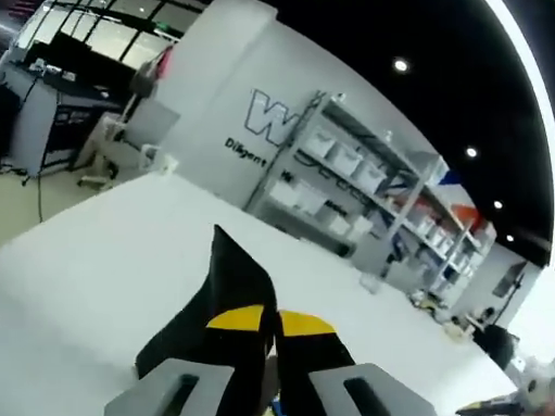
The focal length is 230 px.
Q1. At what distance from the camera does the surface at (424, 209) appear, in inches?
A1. 123.4 in

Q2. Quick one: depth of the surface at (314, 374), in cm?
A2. 5.7 cm

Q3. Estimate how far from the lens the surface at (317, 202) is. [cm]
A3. 249.1 cm

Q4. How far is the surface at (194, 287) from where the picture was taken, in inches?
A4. 15.3 in

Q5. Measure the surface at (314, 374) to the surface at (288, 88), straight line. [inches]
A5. 110.4 in

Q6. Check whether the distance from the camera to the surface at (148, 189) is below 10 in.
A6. No

